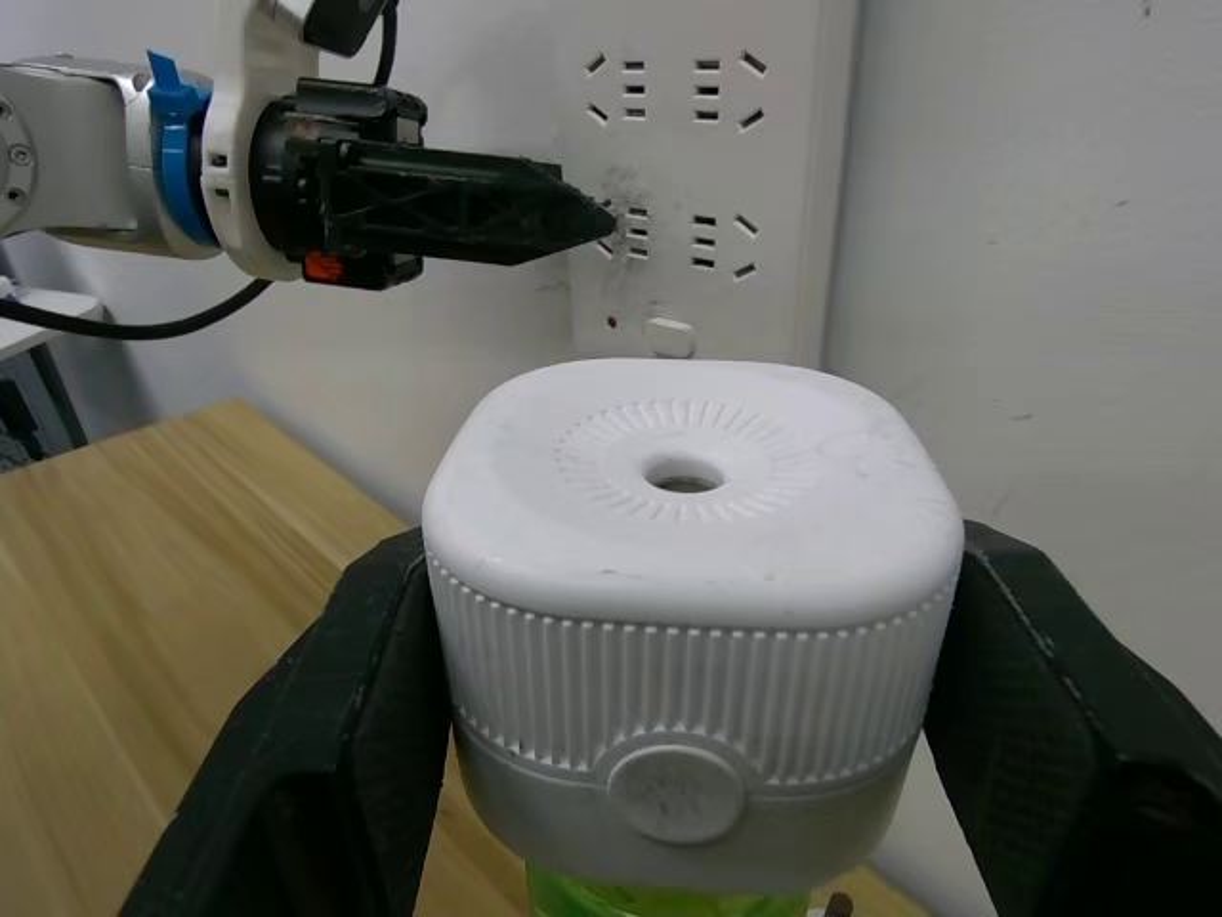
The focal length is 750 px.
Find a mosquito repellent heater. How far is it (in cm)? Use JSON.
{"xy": [688, 574], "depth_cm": 6.5}
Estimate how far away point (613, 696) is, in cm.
6.7
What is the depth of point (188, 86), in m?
0.225
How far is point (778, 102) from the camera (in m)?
0.202
